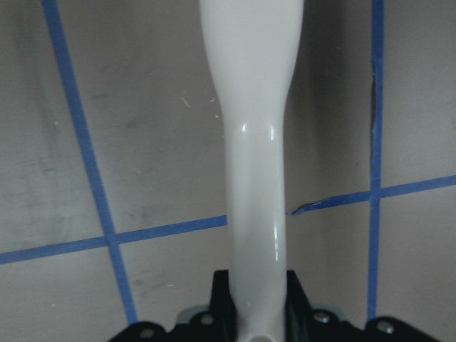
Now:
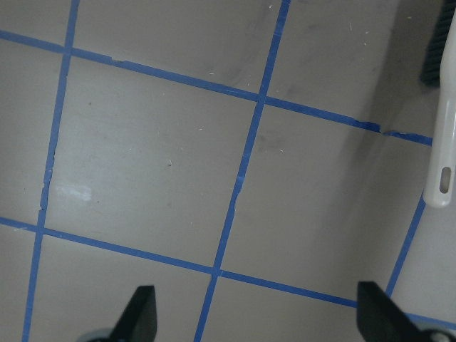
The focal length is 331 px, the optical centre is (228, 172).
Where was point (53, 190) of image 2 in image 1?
out of view
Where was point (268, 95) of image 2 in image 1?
[118, 231]
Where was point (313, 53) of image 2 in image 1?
[150, 157]
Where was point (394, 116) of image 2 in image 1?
[297, 187]
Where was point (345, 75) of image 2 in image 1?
[209, 166]
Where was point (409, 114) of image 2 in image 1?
[315, 177]
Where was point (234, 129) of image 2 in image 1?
[98, 286]
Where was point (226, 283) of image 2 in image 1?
out of view
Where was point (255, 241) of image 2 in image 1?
out of view
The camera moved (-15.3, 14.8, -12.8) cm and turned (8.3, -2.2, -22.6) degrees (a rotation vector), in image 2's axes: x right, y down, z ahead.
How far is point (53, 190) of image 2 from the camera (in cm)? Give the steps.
Same point in image 1: out of view, so can't triangulate
Estimated depth ~ 43.9 cm
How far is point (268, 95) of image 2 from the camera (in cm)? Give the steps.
Same point in image 1: (118, 231)
Lens distortion: small
With the camera's turn undone = (118, 231) rotated by (-8.3, 2.2, 22.6) degrees = (105, 234)
Shift in x = 105 - 268 = -163 px
Pixels from centre = 105 - 228 = -123 px
Depth = (focal length * move right - pixels from centre * move ahead) / shift = (331 * (-15.3) - (-123) * (-12.8)) / (-163) = (-5064.3 - 1574.4) / (-163) = -6638.7 / (-163) = 40.7 cm
